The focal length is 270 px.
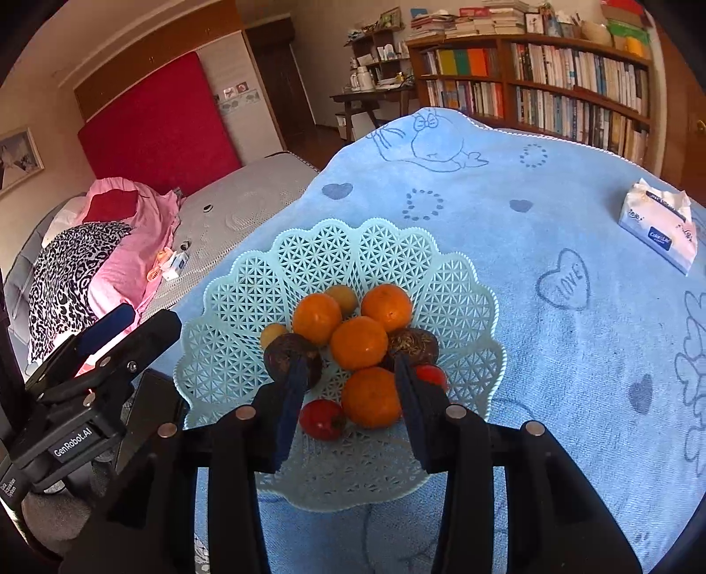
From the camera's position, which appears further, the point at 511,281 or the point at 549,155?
the point at 549,155

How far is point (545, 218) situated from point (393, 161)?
212mm

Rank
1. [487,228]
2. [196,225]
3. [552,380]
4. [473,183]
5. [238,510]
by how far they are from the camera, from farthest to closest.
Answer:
[196,225] > [473,183] > [487,228] > [552,380] > [238,510]

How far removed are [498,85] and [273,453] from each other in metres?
1.723

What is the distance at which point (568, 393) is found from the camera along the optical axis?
0.439ft

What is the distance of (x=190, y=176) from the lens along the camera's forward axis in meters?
2.485

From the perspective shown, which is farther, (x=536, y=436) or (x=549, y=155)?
(x=549, y=155)

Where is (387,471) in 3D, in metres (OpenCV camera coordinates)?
(0.019, 0.092, 0.116)

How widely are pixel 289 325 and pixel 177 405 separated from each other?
0.127 metres

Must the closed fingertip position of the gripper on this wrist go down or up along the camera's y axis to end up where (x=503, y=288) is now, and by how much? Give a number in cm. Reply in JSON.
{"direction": "up", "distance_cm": 3.9}

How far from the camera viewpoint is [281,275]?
23.6cm

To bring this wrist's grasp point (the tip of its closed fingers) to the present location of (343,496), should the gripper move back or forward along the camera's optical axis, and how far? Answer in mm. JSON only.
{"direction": "back", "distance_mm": 29}

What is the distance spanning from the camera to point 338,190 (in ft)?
0.982

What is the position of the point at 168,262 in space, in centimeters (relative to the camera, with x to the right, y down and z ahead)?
(-84.8, -13.2, 105.7)

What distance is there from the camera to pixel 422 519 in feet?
0.363

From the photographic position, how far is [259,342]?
8.40 inches

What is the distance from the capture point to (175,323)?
12.0 cm

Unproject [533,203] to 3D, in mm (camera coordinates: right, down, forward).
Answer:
(226, -108, 267)

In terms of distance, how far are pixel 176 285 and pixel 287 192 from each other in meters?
0.749

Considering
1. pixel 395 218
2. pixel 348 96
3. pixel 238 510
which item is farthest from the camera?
pixel 348 96

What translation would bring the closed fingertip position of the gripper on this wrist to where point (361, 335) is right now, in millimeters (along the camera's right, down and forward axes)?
(6, -9, 38)

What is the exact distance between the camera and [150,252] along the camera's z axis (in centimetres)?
118.6

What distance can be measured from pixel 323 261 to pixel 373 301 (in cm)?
7.2

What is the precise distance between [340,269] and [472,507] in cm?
21.5

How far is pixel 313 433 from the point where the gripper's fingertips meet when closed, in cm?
5.7

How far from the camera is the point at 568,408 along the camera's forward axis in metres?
0.128

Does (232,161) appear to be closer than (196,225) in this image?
No
